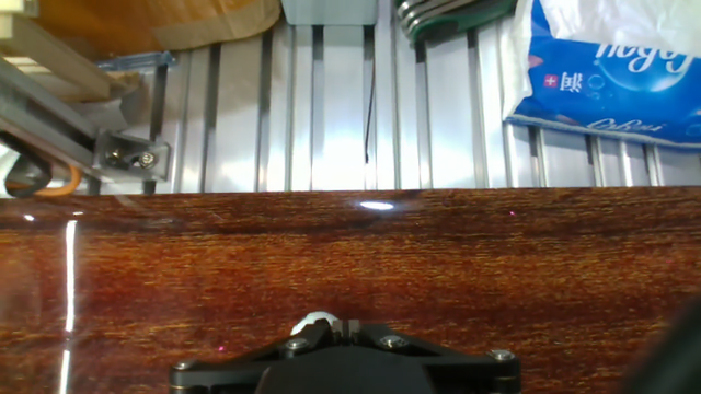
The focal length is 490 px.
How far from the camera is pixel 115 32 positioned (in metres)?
0.34

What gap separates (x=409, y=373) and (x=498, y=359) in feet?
0.09

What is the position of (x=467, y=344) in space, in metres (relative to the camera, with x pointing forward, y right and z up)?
(0.324, 0.074, -0.099)

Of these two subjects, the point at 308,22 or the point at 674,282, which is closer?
the point at 674,282

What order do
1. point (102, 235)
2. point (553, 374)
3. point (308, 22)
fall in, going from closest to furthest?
point (553, 374)
point (102, 235)
point (308, 22)

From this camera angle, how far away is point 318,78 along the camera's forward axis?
380 millimetres

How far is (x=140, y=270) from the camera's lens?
0.34 m

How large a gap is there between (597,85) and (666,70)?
1.66 inches

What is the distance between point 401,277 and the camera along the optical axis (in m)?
0.34

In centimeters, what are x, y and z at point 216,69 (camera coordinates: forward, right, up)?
(38.3, -10.6, 9.5)

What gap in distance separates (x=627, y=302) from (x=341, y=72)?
0.26 meters

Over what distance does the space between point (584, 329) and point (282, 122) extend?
0.25 m

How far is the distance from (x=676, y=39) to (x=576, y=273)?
16.8cm

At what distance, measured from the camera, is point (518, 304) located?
0.33 meters

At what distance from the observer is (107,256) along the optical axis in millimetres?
341

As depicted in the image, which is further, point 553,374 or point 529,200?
point 529,200

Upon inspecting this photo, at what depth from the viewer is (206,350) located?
0.33 meters

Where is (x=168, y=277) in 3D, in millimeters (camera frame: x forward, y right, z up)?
(338, -126, -58)

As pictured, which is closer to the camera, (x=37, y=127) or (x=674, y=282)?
(x=37, y=127)

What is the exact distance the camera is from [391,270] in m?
0.34

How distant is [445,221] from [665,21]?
0.655 feet

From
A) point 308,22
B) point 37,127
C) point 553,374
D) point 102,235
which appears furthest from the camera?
point 308,22

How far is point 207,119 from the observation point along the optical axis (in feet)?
1.22
